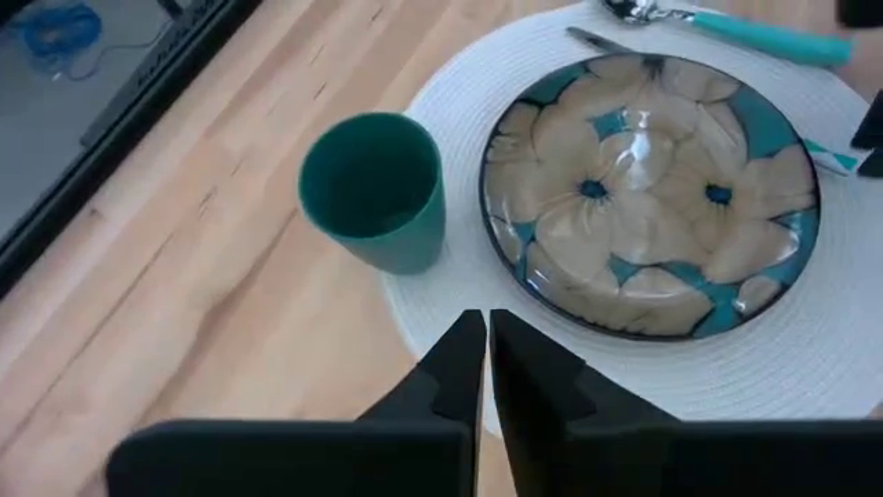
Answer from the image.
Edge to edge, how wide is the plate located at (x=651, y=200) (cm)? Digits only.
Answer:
21
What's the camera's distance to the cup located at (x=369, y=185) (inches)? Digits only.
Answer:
12
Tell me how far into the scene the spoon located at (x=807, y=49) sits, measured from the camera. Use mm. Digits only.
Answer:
325
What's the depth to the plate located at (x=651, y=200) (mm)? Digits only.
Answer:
306
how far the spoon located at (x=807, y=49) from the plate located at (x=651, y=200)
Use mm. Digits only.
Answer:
170
